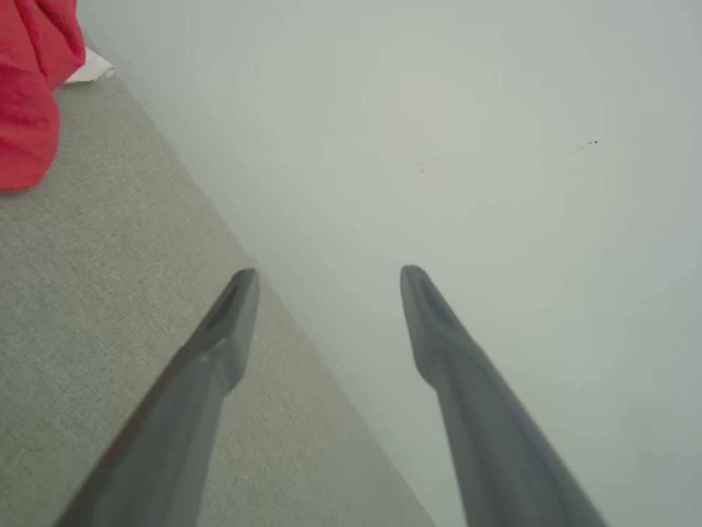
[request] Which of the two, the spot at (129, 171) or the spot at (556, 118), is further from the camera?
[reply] the spot at (556, 118)
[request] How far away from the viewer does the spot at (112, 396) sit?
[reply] 20.0 centimeters
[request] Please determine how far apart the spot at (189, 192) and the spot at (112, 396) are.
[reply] 23.9 centimeters
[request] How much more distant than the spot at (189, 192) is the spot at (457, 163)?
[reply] 20.6 centimeters
